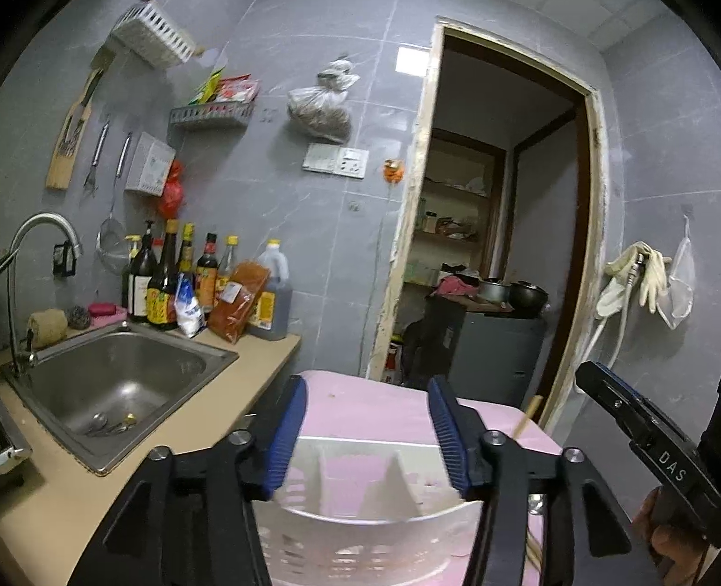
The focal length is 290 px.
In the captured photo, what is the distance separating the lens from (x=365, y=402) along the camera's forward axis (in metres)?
0.46

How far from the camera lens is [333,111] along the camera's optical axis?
0.64m

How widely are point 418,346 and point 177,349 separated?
1345 mm

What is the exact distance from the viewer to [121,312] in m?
0.55

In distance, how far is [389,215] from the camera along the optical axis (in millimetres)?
760

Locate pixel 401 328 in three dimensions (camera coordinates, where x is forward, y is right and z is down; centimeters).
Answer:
(203.0, 29.6, 25.6)

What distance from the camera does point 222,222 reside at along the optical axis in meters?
0.76

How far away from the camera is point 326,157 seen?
2.389 ft

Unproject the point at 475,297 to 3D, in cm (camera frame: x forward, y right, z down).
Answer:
(142.8, 60.6, 2.0)

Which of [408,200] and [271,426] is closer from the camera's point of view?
[271,426]

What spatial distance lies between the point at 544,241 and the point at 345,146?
122.5 centimetres

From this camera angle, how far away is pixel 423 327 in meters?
1.61

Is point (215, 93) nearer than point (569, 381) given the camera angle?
Yes

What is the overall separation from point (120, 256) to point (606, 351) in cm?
156.2

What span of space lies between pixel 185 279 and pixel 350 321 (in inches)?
18.29

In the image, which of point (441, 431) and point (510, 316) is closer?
point (441, 431)

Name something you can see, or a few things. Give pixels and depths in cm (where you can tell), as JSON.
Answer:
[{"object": "steel sink", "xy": [116, 381]}, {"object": "white slotted utensil basket", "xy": [364, 545], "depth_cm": 11.0}, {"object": "pink cloth", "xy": [364, 405], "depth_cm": 45.5}, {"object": "wooden chopstick", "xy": [527, 416]}]

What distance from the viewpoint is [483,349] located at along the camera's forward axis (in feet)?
3.81
